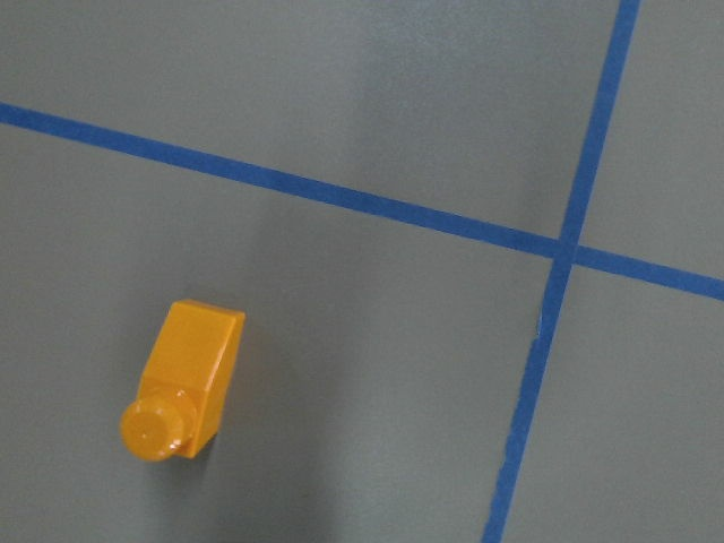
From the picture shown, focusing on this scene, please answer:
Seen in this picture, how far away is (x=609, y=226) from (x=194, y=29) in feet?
0.75

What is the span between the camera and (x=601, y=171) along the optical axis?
259 millimetres

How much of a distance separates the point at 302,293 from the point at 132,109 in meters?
0.12

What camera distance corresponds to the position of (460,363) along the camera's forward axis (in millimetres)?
263

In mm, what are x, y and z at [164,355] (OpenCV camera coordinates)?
(-88, 38, 232)

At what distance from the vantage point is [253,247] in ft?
0.86

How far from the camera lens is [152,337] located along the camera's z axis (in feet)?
0.86

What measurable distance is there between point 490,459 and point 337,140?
0.582 feet

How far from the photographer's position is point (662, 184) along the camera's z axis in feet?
0.85

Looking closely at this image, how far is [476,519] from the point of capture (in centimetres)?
26.5

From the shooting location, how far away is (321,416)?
26.4 cm

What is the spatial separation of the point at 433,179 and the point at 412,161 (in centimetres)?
1.4

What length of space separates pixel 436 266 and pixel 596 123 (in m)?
0.11

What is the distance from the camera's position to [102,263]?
0.862 feet

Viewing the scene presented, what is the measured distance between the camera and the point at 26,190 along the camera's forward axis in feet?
0.86

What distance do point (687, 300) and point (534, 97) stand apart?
0.13m

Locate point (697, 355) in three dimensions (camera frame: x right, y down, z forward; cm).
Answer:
(16.7, 4.3, 26.1)

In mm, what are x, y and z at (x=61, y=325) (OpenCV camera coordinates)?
(-152, 28, 264)
